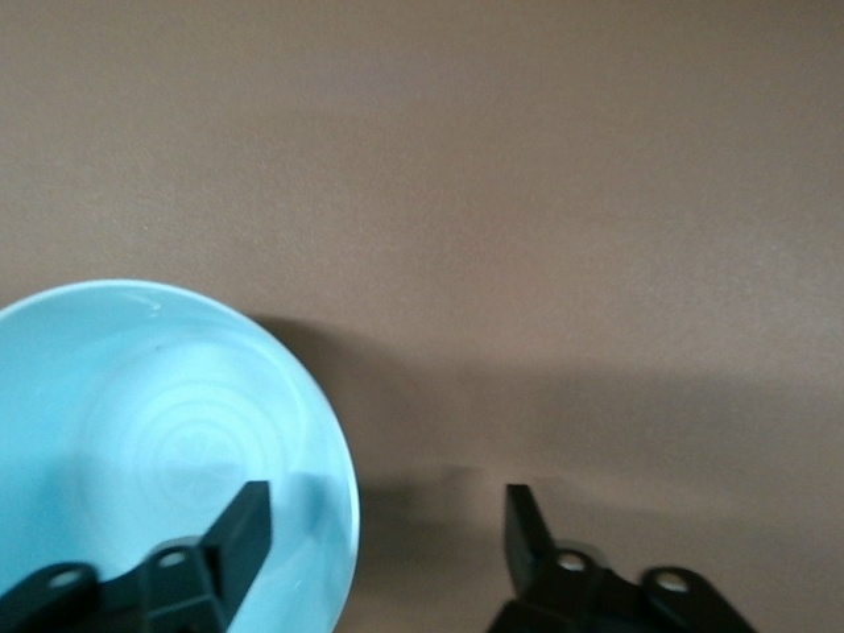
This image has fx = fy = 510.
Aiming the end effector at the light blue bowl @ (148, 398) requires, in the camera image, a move up.
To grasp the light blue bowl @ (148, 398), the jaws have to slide left.
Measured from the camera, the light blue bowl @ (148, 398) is 166 mm away.
